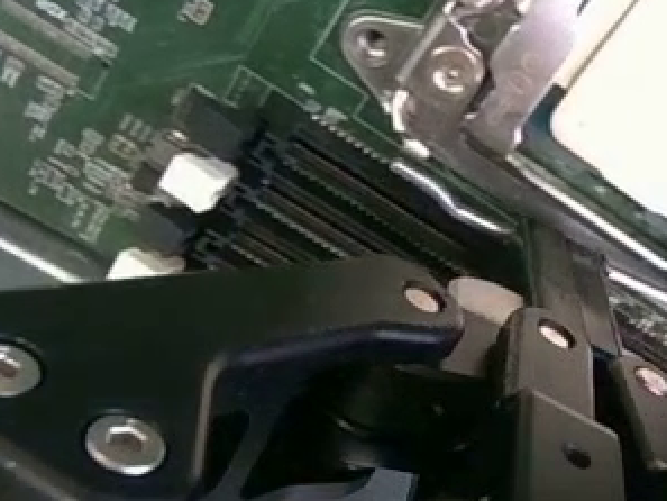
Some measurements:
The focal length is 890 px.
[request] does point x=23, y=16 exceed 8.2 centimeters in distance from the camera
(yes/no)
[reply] yes
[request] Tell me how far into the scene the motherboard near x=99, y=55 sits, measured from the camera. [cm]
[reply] 15.7
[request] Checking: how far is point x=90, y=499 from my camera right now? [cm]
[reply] 6.9
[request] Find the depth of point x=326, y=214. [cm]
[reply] 15.9
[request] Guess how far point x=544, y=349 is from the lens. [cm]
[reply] 11.3
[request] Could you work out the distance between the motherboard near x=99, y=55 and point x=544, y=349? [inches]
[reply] 3.6
